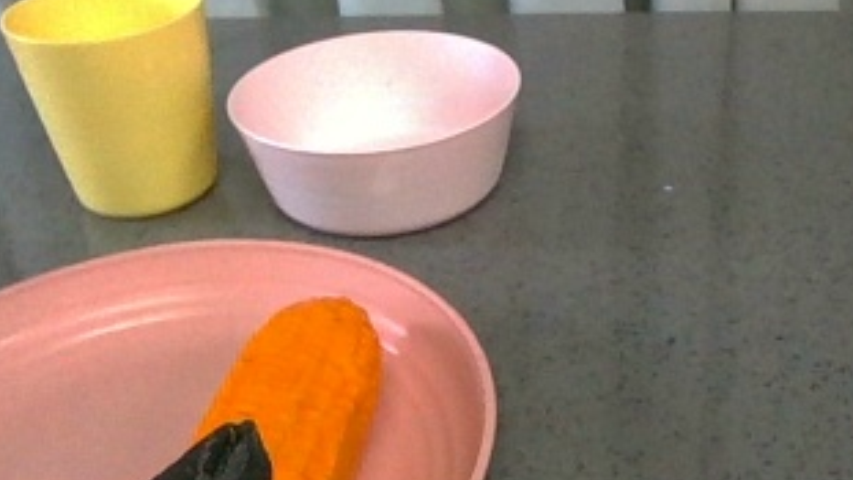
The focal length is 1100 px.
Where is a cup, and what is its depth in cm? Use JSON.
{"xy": [108, 50], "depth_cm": 40.4}
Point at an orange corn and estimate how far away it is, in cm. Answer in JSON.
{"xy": [303, 379], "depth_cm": 30.4}
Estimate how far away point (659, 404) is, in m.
0.347
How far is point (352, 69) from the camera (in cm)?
50.6
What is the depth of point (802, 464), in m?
0.323
